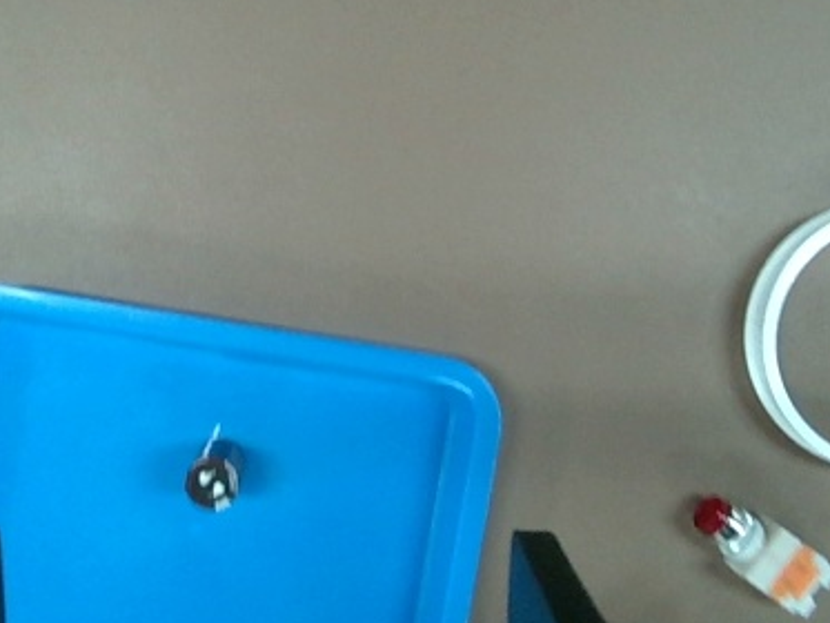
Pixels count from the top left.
<question>Is the target, the blue tray located at (x=34, y=446), left or right of where the fingers are?</question>
<answer>left</answer>
<question>how far do I still have to push forward to be even with the blue tray located at (x=34, y=446)</question>
<answer>35.5 cm</answer>
